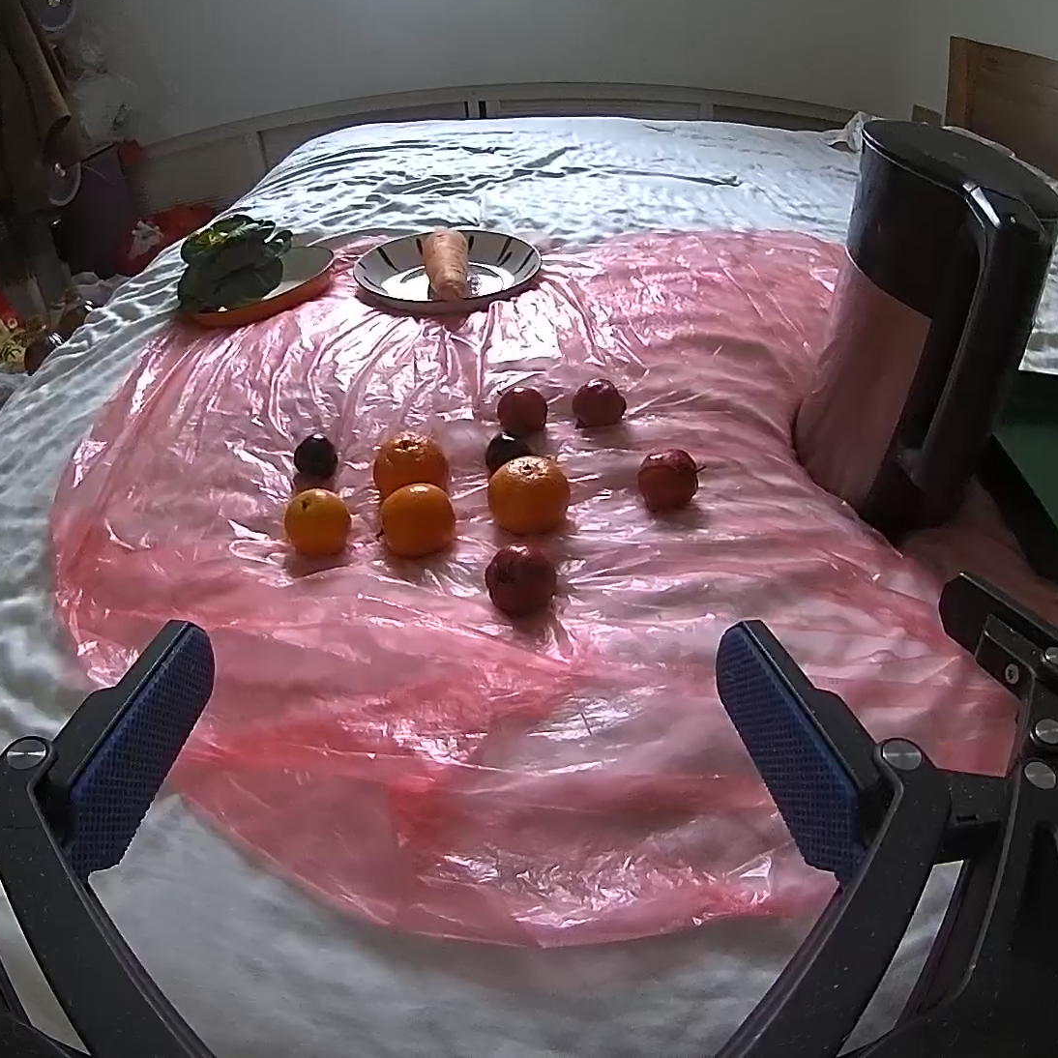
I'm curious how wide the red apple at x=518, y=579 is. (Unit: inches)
approximately 1.3 inches
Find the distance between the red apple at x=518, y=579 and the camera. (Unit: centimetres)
approximately 27.2 centimetres
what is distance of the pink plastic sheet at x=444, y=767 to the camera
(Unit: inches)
approximately 7.9 inches
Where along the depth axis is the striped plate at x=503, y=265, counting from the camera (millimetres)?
approximately 643 millimetres
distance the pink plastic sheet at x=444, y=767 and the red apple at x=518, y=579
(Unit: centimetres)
approximately 9.8 centimetres
